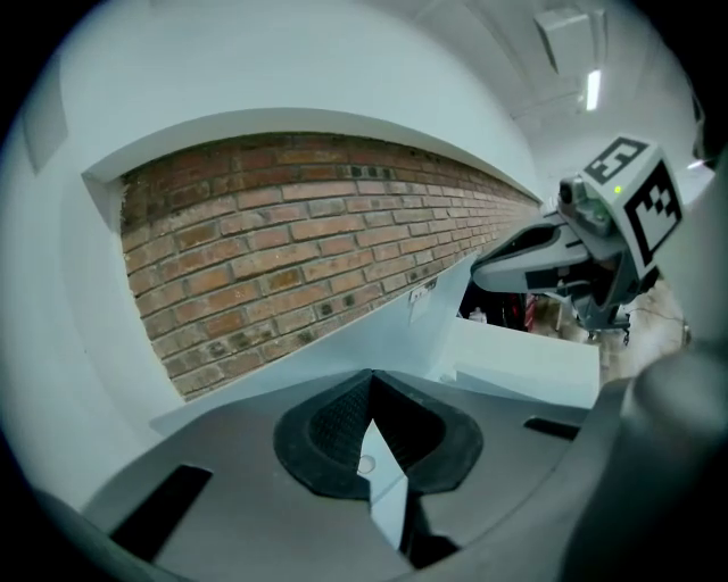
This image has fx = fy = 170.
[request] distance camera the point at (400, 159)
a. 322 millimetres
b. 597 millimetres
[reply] b.
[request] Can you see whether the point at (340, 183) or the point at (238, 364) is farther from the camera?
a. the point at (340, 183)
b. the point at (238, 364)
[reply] a.
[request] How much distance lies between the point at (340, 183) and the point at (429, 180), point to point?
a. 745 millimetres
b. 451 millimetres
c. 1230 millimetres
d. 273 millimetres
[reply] b.
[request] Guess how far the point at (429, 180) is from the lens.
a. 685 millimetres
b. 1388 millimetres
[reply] a.
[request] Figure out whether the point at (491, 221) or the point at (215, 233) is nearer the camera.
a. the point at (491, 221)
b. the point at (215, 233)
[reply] b.
